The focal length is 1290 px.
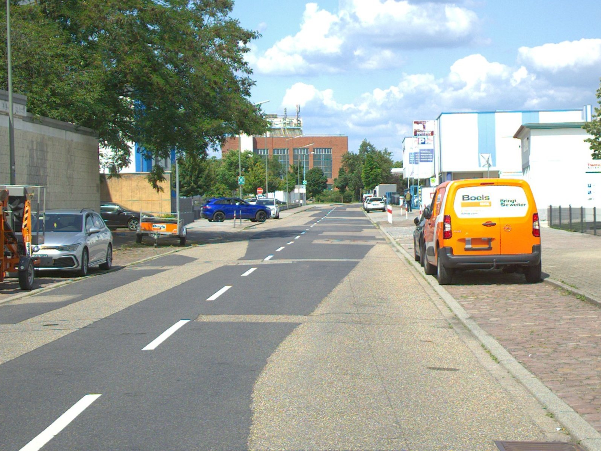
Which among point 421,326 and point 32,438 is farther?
point 421,326

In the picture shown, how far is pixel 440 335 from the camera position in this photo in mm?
15113

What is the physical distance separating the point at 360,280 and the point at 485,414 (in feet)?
45.3

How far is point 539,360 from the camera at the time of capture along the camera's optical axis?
12.7 meters

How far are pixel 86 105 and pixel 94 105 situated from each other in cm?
26

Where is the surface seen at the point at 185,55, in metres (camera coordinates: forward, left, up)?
(44.93, 4.00, 5.89)

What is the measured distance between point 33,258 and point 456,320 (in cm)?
1102

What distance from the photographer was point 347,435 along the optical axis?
8.77m

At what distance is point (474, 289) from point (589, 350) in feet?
26.0

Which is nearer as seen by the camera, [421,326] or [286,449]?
[286,449]

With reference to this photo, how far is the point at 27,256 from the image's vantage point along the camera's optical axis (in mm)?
24948

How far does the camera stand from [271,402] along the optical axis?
10209 millimetres

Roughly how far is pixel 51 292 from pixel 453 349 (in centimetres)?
1142

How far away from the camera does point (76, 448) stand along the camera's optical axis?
852 cm

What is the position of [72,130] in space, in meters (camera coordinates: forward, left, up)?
(41.71, 7.38, 3.05)

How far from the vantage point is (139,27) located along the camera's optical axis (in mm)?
43502

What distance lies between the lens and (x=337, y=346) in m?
13.8

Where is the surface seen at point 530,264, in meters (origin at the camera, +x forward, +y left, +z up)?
(22.13, -3.97, -0.66)

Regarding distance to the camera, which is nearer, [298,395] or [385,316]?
[298,395]

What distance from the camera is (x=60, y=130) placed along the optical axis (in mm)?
40256

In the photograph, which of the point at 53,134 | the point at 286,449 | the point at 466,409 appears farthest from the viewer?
the point at 53,134

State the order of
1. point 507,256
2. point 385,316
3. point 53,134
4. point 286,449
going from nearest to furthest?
1. point 286,449
2. point 385,316
3. point 507,256
4. point 53,134

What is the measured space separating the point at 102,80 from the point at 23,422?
1392 inches
